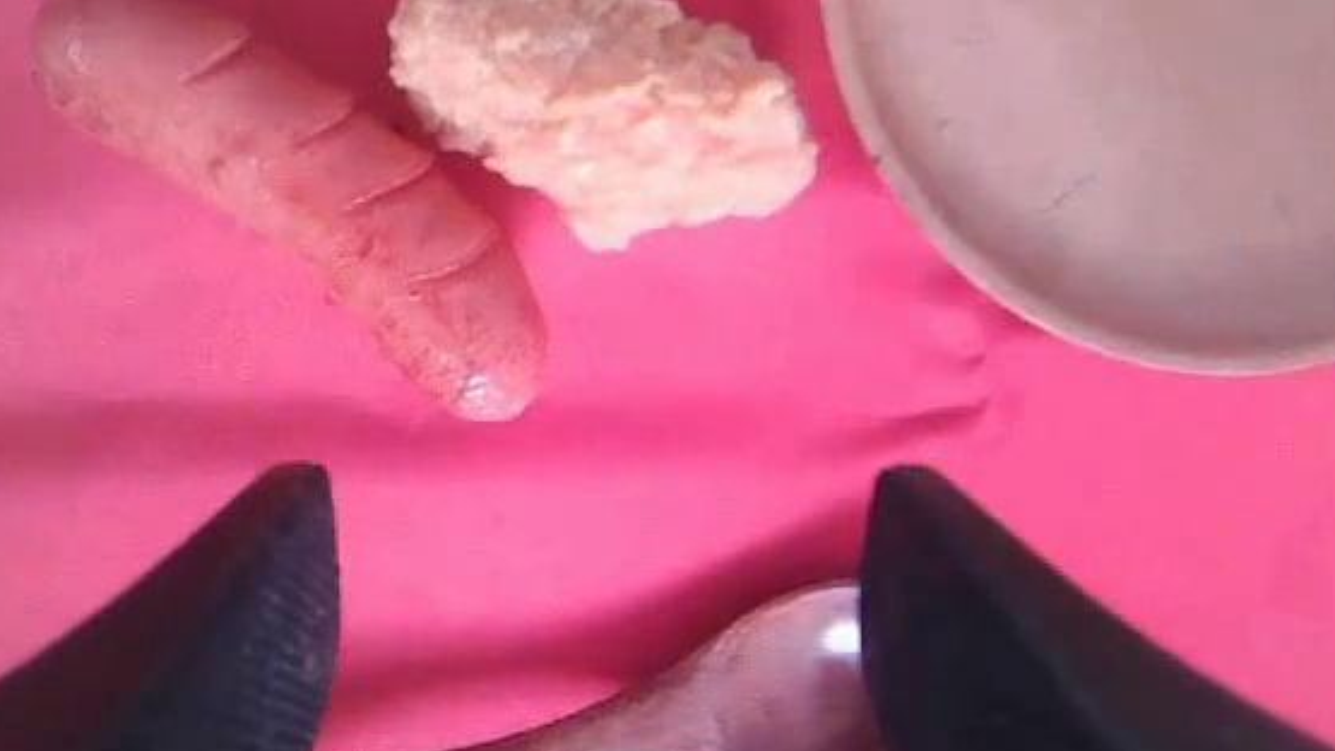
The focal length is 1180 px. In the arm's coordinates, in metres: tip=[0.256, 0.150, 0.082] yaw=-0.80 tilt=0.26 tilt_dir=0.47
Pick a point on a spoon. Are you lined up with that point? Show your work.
Spoon: at (722, 728)
Going straight down, the gripper lands at: (556, 355)
Offset right in the picture ≈ 0.031 m
Offset up in the picture ≈ -0.065 m
Picture right, in the arm's axes = (cos(yaw), sin(yaw)) = (cos(-0.80), sin(-0.80)) = (0.697, -0.717)
Picture up, in the arm's axes = (-sin(yaw), cos(yaw)) = (0.717, 0.697)
Move = offset right × picture right + offset up × picture up = 0.031 × (0.697, -0.717) + (-0.065) × (0.717, 0.697) = (-0.025, -0.068) m
Target = tip + move = (0.256, 0.150) + (-0.025, -0.068) = (0.231, 0.082) m
Distance to move = √((-0.025)² + (-0.068)²) = 0.072 m
Lined up (within 0.02 m)? 0.072 ≥ 0.02, so no
